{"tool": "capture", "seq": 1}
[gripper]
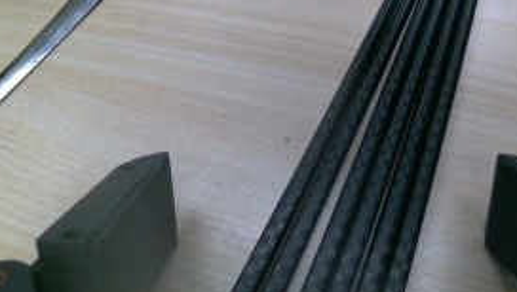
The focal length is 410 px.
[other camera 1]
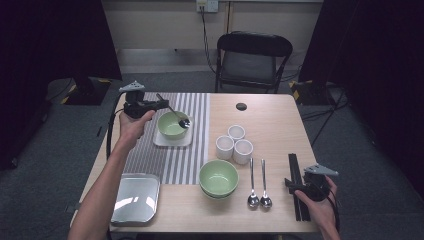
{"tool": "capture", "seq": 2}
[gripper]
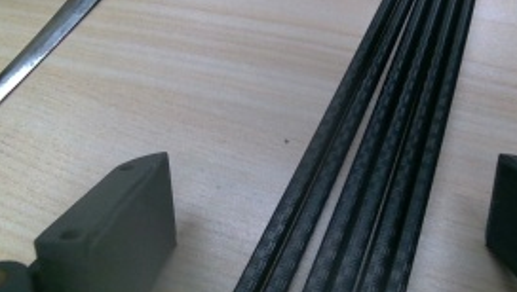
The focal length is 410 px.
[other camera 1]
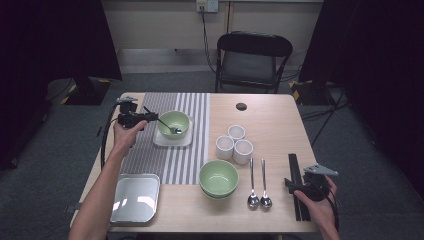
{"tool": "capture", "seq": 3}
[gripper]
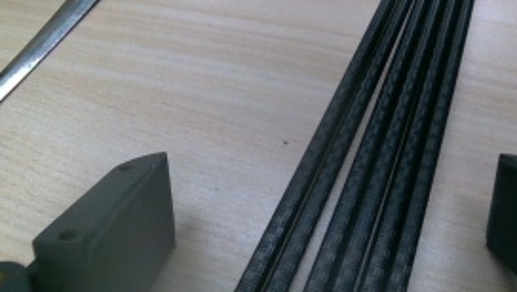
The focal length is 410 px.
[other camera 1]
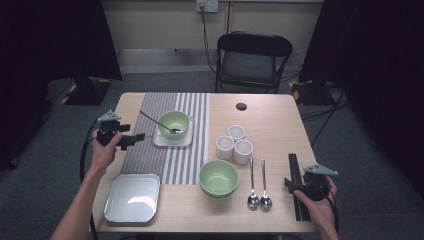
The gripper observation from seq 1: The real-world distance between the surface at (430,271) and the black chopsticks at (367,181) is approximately 2.7 centimeters.
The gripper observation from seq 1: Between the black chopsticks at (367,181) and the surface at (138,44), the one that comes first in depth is the black chopsticks at (367,181).
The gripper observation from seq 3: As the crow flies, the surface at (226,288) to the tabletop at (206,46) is 7.8 centimeters.
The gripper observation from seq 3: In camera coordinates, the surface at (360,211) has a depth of 10.2 centimeters.
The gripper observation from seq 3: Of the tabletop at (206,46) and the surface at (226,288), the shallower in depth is the surface at (226,288).
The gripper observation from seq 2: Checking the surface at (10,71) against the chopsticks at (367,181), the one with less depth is the chopsticks at (367,181).
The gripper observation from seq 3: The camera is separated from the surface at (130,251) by 7.4 centimeters.
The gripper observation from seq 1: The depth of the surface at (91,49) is 14.0 centimeters.
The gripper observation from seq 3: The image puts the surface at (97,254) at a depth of 6.4 centimeters.
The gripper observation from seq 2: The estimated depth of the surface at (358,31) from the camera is 13.5 centimeters.
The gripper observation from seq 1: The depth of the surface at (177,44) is 13.8 centimeters.
